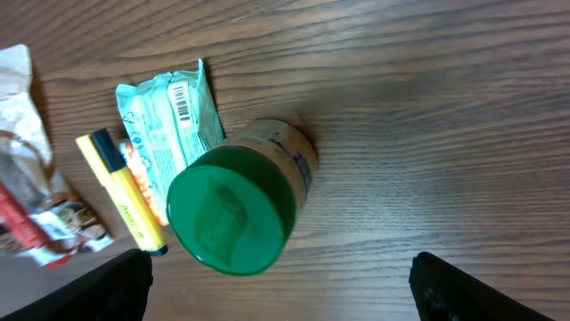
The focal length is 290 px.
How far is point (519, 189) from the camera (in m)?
0.17
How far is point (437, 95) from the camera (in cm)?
16.8
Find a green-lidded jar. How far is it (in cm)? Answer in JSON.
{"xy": [238, 192], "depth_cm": 13.4}
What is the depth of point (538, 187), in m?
0.17
